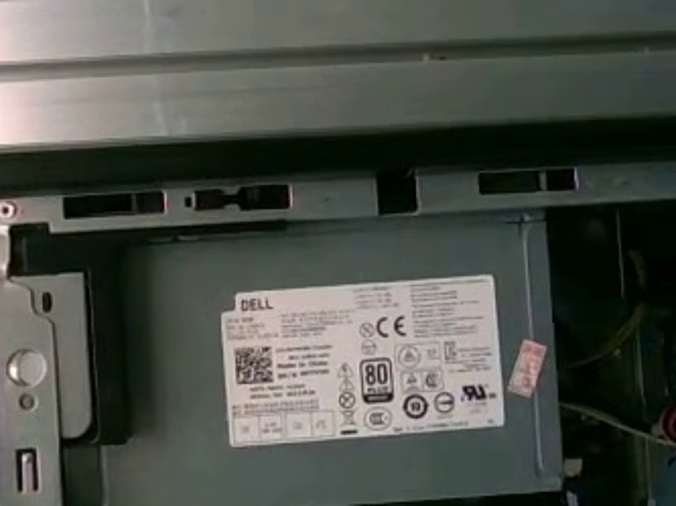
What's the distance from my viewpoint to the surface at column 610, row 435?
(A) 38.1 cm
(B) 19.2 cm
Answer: A
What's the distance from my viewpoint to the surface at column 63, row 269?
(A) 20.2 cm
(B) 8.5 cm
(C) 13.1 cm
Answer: A
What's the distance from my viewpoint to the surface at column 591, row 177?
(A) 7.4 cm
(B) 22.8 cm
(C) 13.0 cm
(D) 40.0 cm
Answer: B
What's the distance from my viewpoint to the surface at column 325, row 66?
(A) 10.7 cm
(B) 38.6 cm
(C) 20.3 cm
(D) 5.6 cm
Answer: B
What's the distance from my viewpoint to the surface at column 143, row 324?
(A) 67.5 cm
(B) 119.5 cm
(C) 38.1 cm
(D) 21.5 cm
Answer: D
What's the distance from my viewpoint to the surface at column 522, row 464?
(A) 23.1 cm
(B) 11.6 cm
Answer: A
